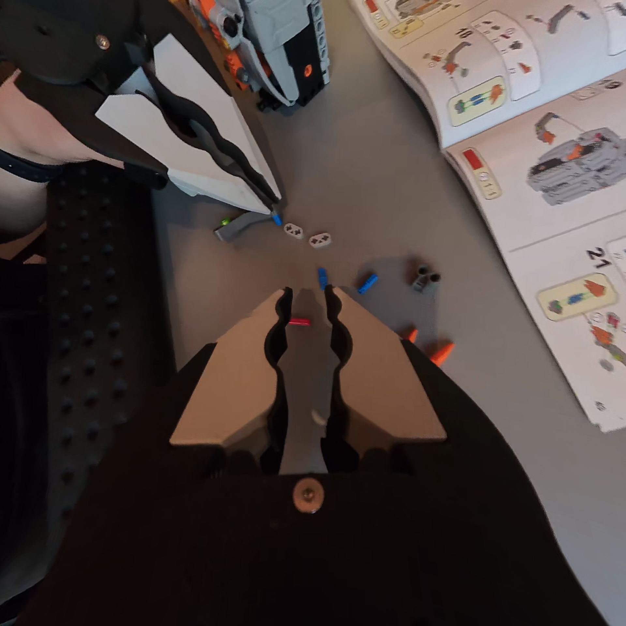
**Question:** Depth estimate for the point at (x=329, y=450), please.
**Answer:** I'd estimate 6.3 inches.

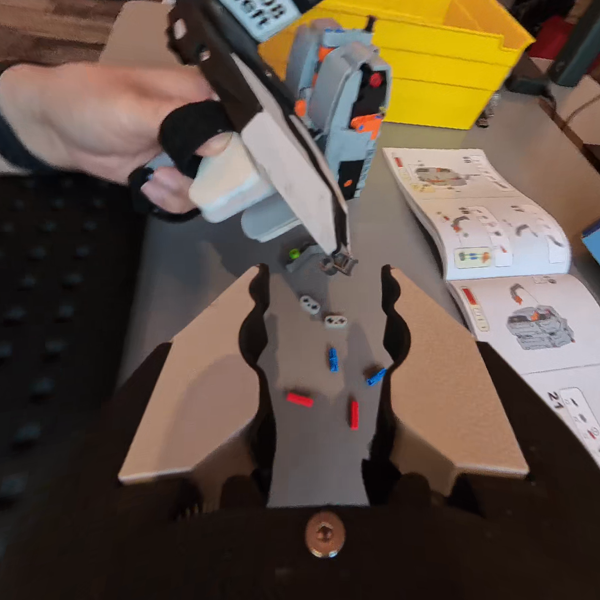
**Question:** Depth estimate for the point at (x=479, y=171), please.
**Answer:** I'd estimate 14.0 inches.

